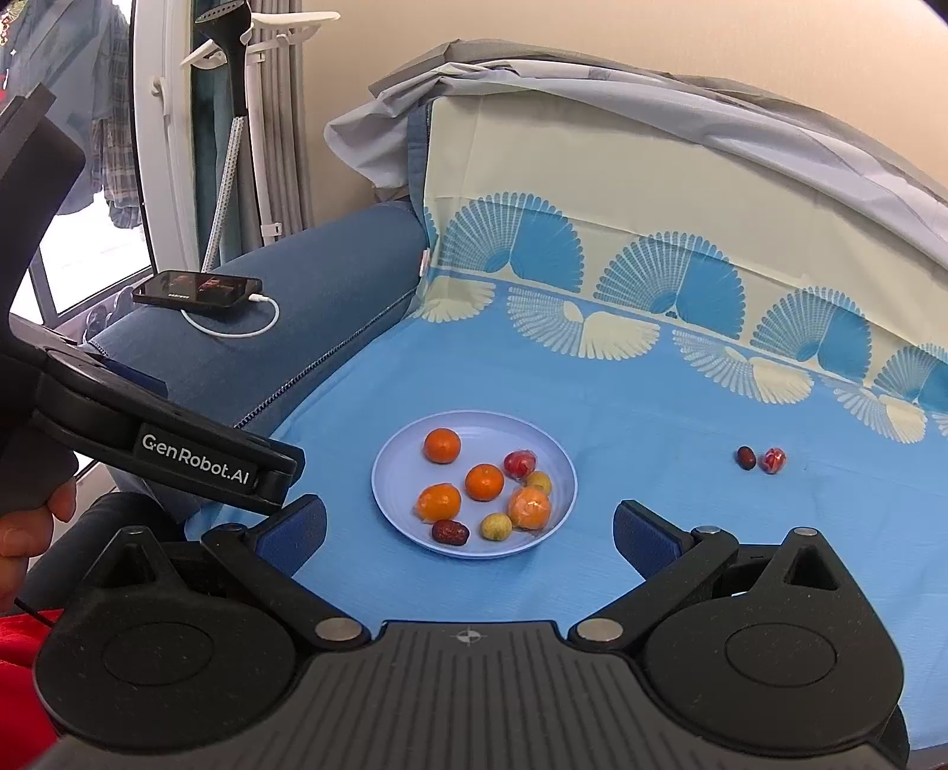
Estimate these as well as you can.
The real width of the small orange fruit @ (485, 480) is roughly 38 mm.
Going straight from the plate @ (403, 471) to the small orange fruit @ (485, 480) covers 90 mm.
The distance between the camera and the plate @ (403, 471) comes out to 452 mm.
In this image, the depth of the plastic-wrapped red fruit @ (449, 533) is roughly 376 mm.
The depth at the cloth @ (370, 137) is 772 mm.
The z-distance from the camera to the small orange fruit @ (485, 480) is 421 mm.
